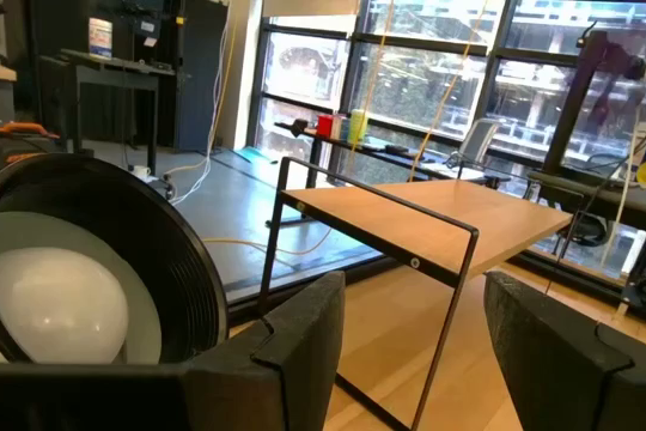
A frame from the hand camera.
Which side would I find the black frame rail @ x=453, y=279 on relative to my fingers, left or right? -> Right
How far in the gripper's pointing direction does the black frame rail @ x=453, y=279 lie beyond the fingertips? Measure in millimeters. -> 137 millimetres
